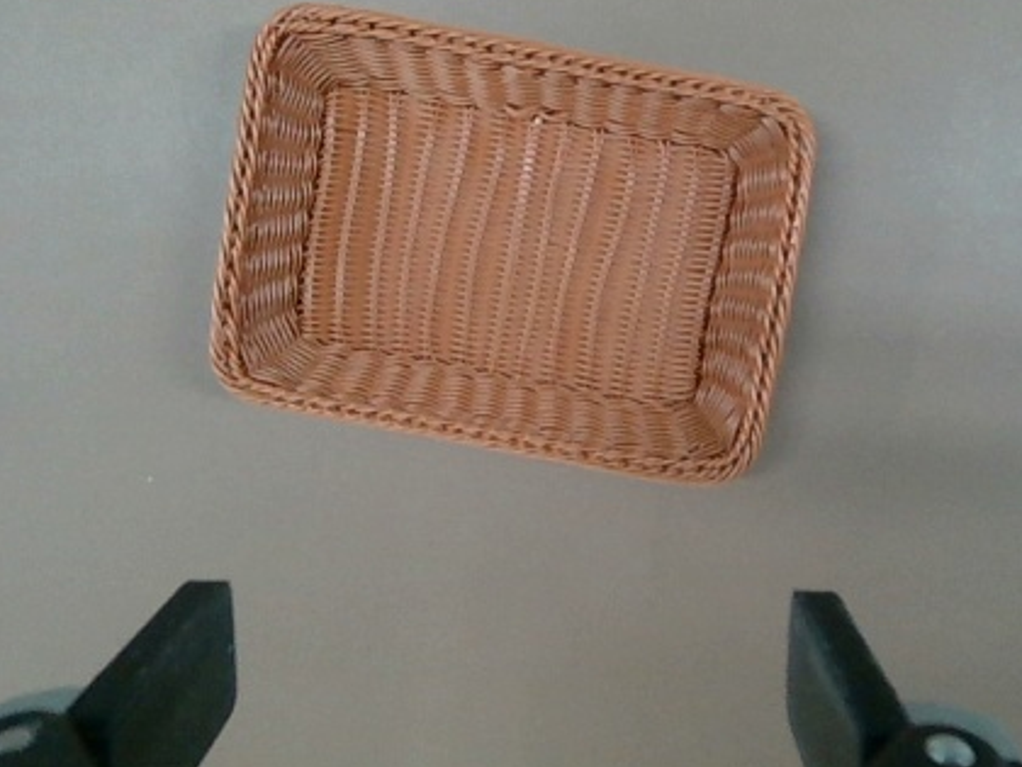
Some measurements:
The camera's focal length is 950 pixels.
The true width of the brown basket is 9.5 inches.
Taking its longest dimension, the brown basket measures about 13.5 inches.
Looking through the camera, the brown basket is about 24.7 inches away.
